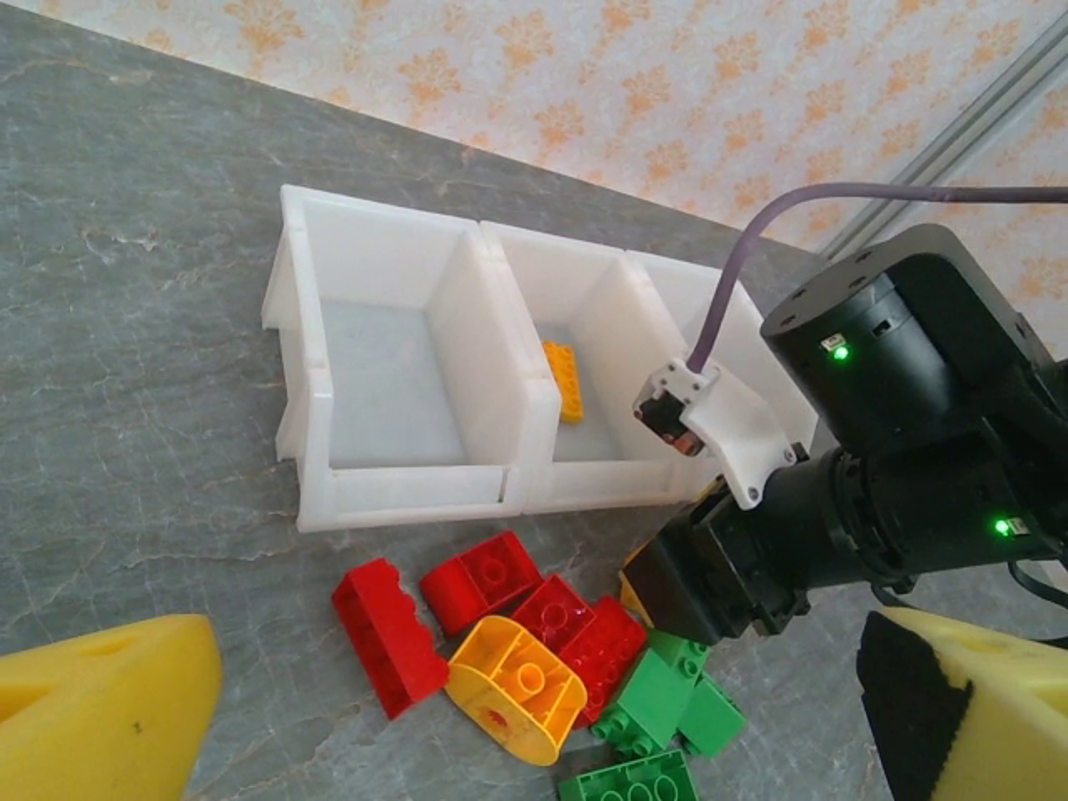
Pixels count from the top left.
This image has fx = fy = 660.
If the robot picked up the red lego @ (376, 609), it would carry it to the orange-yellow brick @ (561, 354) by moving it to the right in the frame.
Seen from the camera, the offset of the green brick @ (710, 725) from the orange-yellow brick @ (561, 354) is 7.0 centimeters right, 20.4 centimeters down and 14.2 centimeters back.
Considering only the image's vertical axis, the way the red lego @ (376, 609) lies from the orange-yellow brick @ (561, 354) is down.
